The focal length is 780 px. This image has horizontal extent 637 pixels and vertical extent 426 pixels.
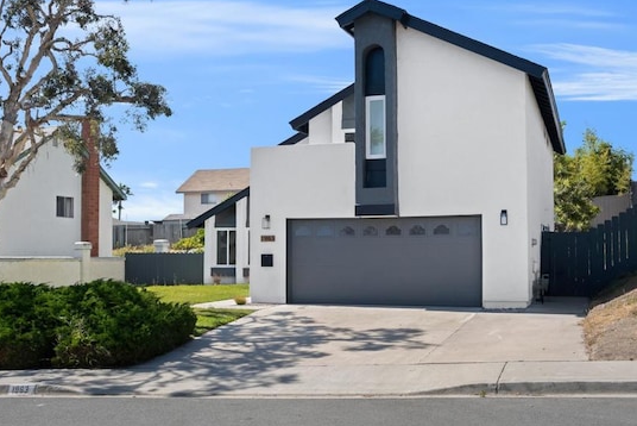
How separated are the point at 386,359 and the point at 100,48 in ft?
34.3

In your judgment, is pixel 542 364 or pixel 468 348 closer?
pixel 542 364

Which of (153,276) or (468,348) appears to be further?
(153,276)

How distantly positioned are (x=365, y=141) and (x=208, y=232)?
46.3ft

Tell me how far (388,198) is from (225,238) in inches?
558

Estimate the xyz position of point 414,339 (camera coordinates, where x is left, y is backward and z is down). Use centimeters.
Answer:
(-174, -1419, 230)

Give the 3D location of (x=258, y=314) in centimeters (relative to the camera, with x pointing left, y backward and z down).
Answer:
(138, -1798, 234)

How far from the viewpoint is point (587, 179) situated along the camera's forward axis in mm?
39542

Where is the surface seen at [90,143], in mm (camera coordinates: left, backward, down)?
(5994, -20608, -1830)

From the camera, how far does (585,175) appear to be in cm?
3970

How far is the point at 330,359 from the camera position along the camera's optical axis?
12.6 m

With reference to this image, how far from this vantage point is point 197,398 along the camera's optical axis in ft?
33.8

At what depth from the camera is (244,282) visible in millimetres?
31700

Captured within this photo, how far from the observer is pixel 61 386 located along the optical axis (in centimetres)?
1083

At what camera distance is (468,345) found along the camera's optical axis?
43.3 feet

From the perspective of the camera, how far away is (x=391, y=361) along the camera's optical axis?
12.2 metres

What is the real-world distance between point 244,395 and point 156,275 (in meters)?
24.8

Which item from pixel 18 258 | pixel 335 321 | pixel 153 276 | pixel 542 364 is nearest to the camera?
pixel 542 364

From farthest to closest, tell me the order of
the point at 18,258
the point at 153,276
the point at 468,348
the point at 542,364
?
1. the point at 153,276
2. the point at 18,258
3. the point at 468,348
4. the point at 542,364

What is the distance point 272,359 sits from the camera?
502 inches

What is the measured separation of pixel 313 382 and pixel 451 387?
2.00m

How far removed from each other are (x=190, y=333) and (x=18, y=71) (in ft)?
26.8

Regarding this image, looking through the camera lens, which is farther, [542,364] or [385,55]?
[385,55]
